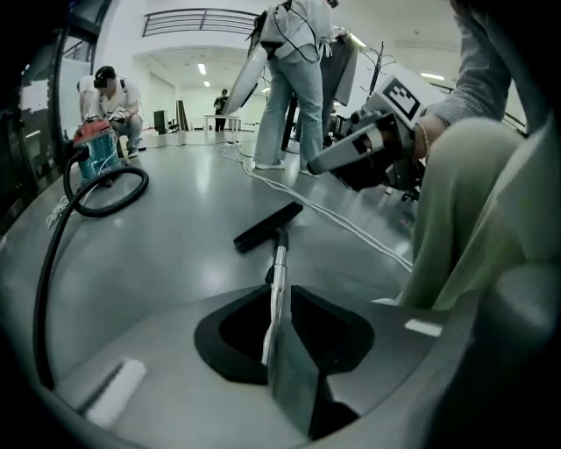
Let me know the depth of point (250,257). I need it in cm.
It's about 35.3 cm away.

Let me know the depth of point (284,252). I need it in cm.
It's about 35.5 cm away.

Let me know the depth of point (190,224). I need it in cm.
It's about 40.1 cm away.

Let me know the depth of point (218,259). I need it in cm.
It's about 32.7 cm away.

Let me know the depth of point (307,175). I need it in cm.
It's about 105.5 cm away.

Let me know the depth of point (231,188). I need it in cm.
It's about 63.7 cm away.

